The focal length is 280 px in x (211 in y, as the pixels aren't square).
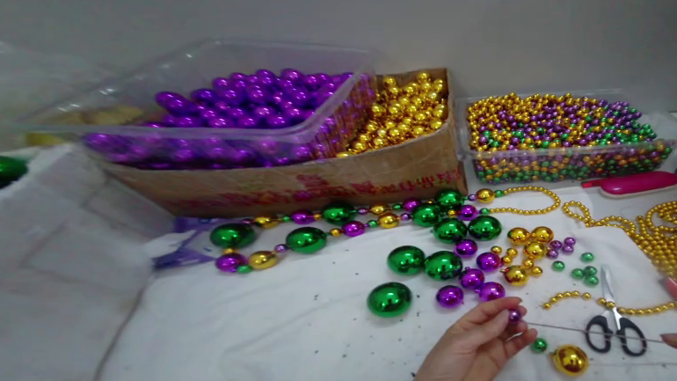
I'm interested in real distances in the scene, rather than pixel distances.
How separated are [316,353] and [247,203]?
14.61 inches

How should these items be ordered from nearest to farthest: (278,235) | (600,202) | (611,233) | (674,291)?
(674,291) → (611,233) → (600,202) → (278,235)

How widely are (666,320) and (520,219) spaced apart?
0.283 metres

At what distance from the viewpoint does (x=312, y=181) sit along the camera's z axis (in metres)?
0.510

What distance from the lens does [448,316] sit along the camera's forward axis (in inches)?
13.63

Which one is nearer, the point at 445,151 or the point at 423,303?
the point at 423,303

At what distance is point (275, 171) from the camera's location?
19.80 inches

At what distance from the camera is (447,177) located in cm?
49.0

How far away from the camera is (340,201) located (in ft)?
1.931

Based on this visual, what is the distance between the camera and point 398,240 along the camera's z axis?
0.500 meters

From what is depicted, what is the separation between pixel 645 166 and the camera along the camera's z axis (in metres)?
0.375

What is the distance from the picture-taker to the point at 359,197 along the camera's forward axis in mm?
567

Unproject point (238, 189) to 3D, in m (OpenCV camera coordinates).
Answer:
(-0.142, 0.001, 0.582)

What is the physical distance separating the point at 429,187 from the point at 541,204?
8.62 inches

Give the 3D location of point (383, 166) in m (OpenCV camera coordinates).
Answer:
(0.064, -0.051, 0.471)

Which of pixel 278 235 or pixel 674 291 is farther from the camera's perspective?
pixel 278 235

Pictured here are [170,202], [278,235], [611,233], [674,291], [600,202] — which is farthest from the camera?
[170,202]

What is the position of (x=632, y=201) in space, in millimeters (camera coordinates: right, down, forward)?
(505, 18, 353)

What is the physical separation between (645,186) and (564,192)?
16.1cm

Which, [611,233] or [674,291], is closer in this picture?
[674,291]

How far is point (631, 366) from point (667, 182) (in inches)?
17.74

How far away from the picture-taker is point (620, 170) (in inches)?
15.92

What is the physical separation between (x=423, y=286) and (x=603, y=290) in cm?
26.0
